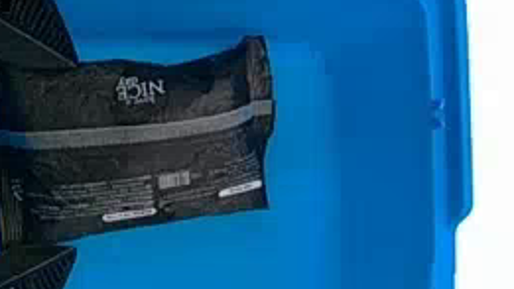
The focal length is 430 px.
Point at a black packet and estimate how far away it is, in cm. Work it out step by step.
Pixel: (134, 154)
Endpoints: (128, 62), (142, 224)
Size in the image = sqrt((142 - 128)^2 + (224 - 62)^2) = 163 px
Real size: about 7.7 cm
Distance from the camera = focal length * real size / size in the image = 430 * 7.7 / 163 = 20.3 cm
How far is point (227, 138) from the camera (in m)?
0.212
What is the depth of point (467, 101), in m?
0.191
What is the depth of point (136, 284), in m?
0.220
